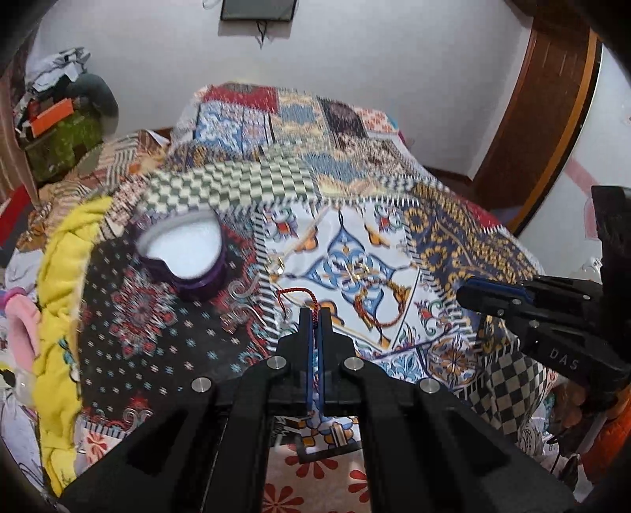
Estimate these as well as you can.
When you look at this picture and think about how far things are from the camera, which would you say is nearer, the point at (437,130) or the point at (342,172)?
the point at (342,172)
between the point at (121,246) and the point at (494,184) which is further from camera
the point at (494,184)
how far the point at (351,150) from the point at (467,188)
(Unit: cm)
193.6 cm
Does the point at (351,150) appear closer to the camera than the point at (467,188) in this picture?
yes
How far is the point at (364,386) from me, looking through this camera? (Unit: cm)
6.8 cm
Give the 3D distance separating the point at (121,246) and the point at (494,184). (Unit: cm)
243.2 cm
